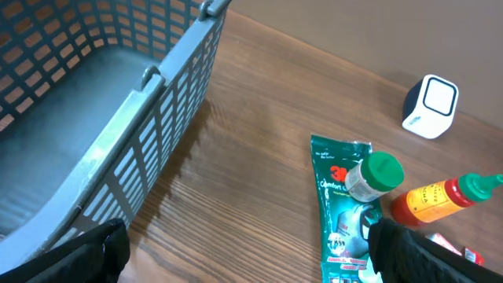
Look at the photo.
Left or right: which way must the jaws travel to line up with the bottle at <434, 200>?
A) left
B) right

B

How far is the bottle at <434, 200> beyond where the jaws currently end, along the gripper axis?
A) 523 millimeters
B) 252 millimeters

B

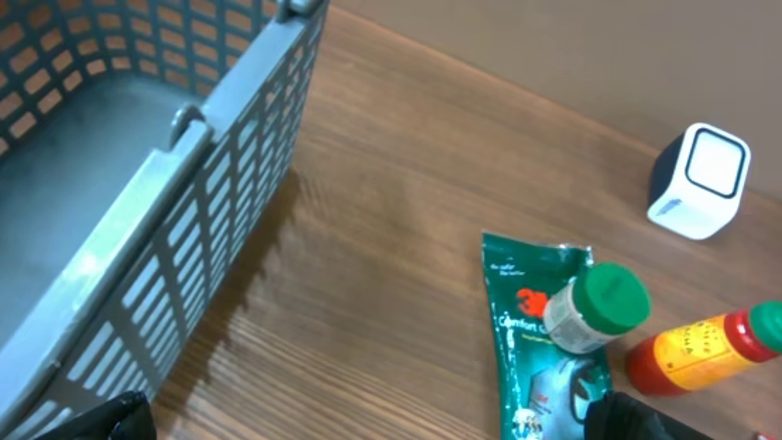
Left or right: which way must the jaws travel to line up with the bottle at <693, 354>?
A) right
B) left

A

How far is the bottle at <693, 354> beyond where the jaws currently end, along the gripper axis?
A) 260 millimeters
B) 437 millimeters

A

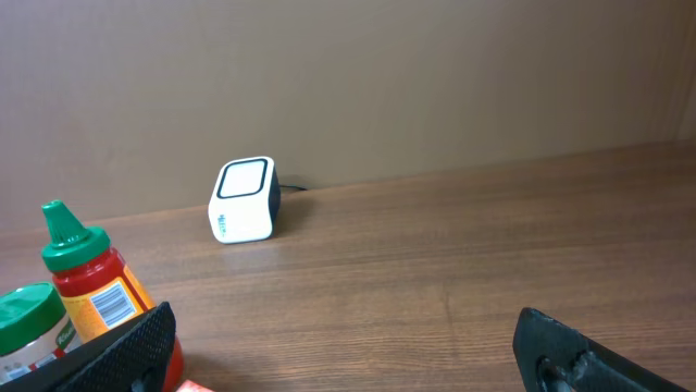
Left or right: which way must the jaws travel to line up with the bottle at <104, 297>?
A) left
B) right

A

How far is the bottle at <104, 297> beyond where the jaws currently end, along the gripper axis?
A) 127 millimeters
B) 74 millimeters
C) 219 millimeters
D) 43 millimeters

A

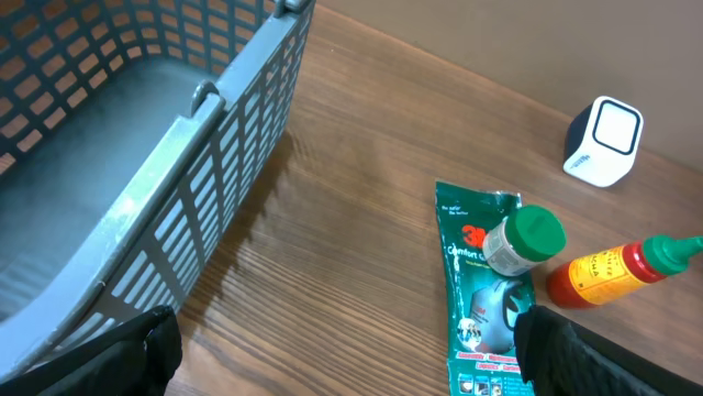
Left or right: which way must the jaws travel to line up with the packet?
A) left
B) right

B

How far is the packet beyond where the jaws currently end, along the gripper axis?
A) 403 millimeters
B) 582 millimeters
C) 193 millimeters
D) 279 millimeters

D

